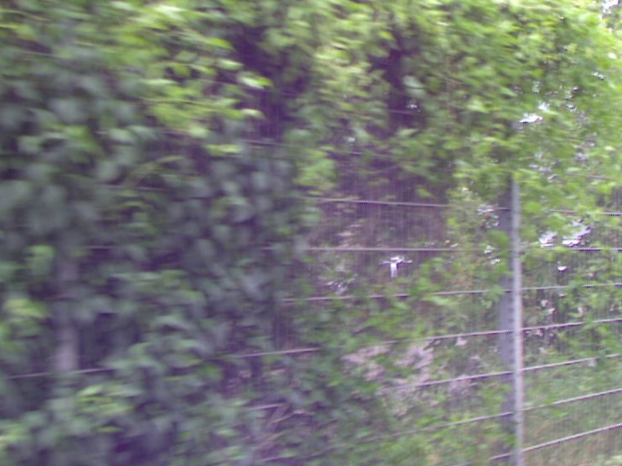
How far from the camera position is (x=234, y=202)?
10.7 ft

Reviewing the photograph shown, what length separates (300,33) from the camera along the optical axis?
11.0 ft

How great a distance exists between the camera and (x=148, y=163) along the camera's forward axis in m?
3.16

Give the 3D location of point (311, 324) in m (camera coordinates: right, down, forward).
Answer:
(0.00, 0.37, 3.71)

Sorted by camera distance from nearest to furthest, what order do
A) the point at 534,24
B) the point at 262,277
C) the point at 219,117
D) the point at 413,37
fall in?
the point at 219,117, the point at 262,277, the point at 413,37, the point at 534,24

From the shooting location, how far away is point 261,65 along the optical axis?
353 centimetres

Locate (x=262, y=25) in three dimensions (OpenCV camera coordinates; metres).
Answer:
(-0.18, -0.74, 3.30)

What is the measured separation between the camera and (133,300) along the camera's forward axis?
300cm

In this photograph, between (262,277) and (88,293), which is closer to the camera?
(88,293)

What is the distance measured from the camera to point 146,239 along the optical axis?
3.08 meters

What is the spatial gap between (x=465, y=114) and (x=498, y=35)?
477 millimetres

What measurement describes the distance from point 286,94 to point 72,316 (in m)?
1.15

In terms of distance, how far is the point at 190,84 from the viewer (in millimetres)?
3221

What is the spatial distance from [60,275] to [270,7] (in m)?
1.21

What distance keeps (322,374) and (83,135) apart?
12.1m

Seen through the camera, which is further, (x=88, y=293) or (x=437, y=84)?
(x=437, y=84)

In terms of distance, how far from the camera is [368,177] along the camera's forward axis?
12.8 feet

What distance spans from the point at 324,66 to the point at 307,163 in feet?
1.17

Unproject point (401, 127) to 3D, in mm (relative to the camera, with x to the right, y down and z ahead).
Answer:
(378, -433, 3832)

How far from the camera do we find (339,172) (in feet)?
13.0

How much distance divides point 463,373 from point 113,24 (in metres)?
5.40

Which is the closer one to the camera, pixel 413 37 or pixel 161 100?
pixel 161 100

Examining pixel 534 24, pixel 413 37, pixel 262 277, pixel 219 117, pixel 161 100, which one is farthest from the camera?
pixel 534 24
